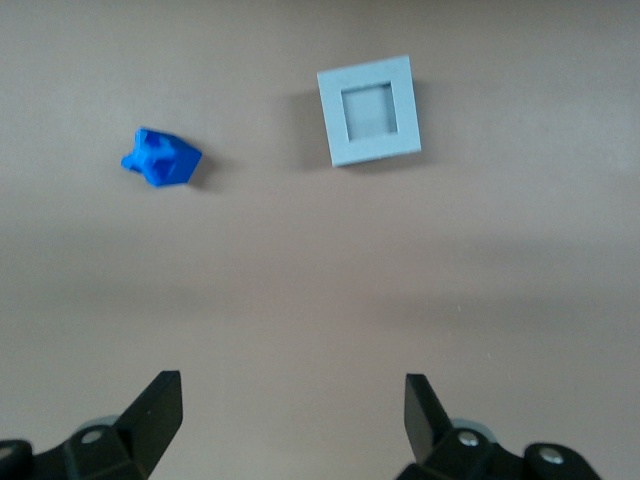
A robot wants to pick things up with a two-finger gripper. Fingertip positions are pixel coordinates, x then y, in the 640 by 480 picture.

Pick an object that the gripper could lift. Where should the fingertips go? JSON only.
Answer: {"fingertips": [[157, 120], [157, 195]]}

